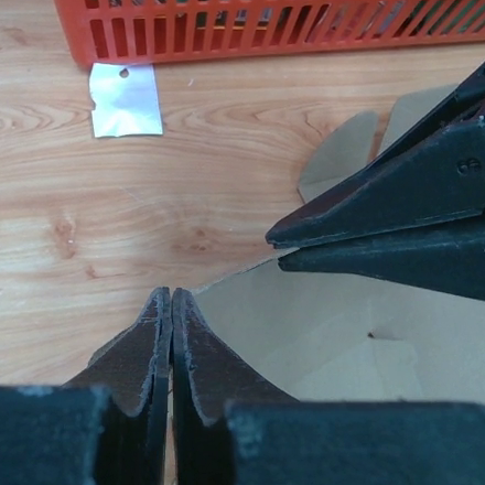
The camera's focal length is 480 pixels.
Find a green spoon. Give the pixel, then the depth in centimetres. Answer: This image doesn't seem to have a green spoon in it.
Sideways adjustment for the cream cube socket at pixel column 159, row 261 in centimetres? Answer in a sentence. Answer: I can't see the cream cube socket here.
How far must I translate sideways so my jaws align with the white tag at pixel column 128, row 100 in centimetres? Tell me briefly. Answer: Best guess: 3.5 centimetres to the left.
